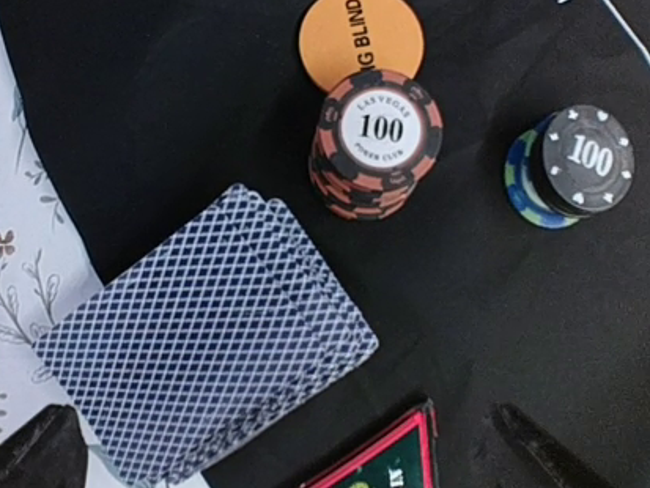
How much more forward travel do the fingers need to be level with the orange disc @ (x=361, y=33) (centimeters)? The approach-axis offset between the TCP and the orange disc @ (x=361, y=33) is 14.3 centimeters.
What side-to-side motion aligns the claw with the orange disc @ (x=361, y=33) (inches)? The horizontal offset in the image from the tool tip to the orange disc @ (x=361, y=33) is 1.3 inches right.
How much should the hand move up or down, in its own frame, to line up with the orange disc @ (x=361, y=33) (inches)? For the arm to point straight at the orange disc @ (x=361, y=33), its up/down shift in the gripper's frame is 1.8 inches up.
